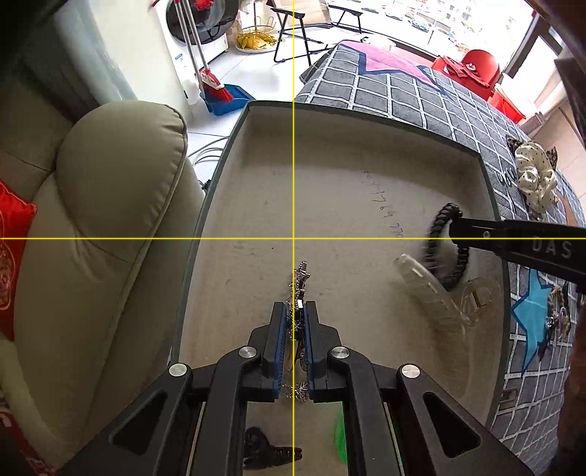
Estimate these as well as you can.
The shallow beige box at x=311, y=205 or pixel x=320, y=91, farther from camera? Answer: Pixel x=320, y=91.
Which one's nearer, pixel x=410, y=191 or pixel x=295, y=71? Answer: Pixel x=410, y=191.
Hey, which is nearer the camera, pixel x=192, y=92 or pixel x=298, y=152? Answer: Pixel x=298, y=152.
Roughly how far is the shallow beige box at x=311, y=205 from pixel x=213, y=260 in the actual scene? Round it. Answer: 7 centimeters.
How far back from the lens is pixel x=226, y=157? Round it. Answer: 13 centimeters.
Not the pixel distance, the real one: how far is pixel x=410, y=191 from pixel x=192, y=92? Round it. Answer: 120 centimeters.
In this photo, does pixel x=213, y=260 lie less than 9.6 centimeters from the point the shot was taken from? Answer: No.
